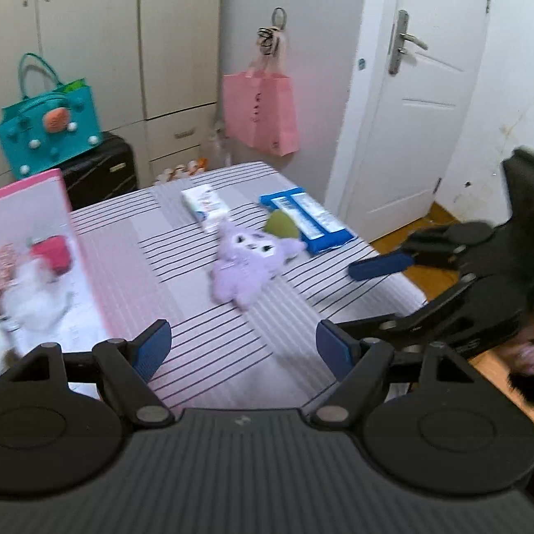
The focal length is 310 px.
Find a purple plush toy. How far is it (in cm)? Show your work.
Pixel: (249, 259)
Endpoints: (241, 309), (263, 232)
Apparent size = √((263 - 241)² + (309 - 232)²) = 80 px
Physical size ≈ 9.0 cm
Distance from the camera = focal length × physical size / apparent size = 310 × 9.0 / 80 = 34.9 cm
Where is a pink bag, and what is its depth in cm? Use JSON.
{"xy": [262, 111], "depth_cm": 94.5}
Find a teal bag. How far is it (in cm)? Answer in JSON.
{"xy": [50, 132], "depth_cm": 67.0}
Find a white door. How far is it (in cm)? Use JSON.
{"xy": [414, 111], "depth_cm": 92.0}
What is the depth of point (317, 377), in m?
0.265
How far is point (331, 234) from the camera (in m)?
0.397
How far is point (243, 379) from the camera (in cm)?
26.2
